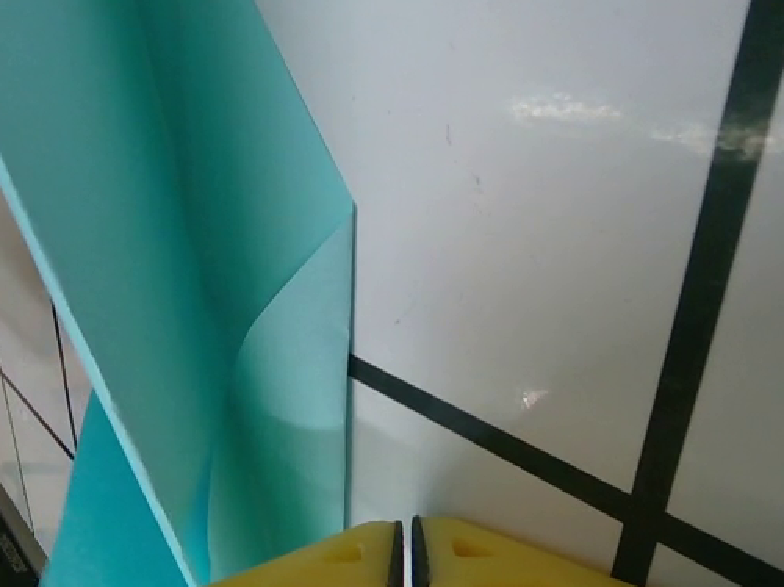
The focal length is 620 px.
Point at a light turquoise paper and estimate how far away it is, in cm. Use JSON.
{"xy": [157, 152], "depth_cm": 10.6}
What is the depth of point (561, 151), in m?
0.07
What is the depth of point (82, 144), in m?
0.09
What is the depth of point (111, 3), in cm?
9.7
